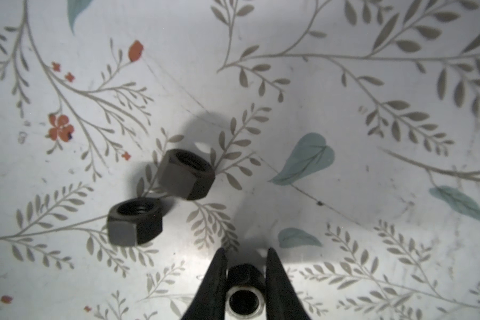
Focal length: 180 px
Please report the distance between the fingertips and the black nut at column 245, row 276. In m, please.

0.010 meters.

